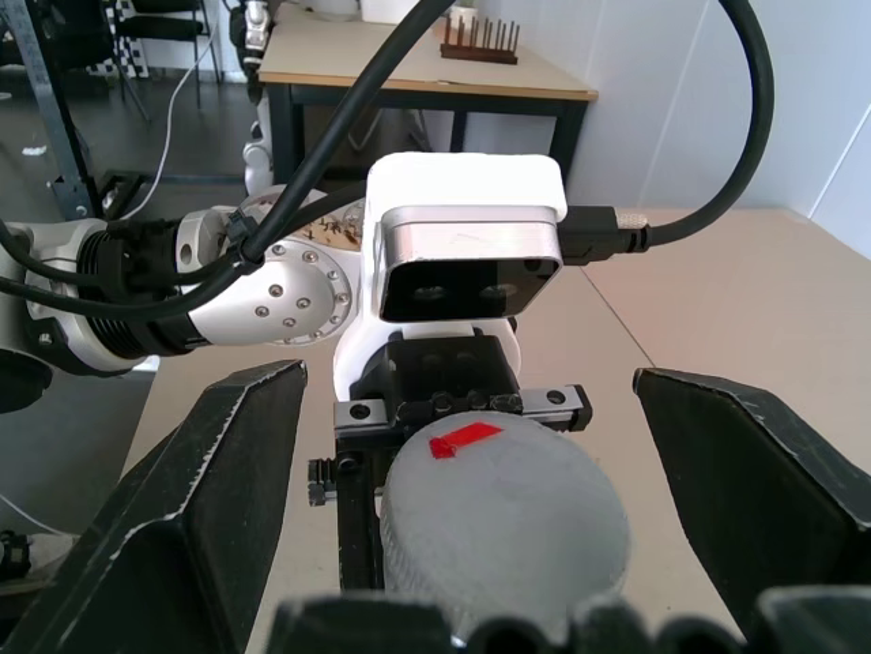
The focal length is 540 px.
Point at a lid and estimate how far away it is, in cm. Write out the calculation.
Location: (504, 511)
Endpoints: (381, 525), (629, 525)
Span in pixels = 629 - 381 = 248 px
Physical span ≈ 4.4 cm
Distance from the camera = focal length * physical span / span in pixels = 540 * 4.4 / 248 = 9.6 cm
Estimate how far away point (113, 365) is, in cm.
23.6
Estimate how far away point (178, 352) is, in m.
0.237
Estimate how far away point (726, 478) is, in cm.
7.7
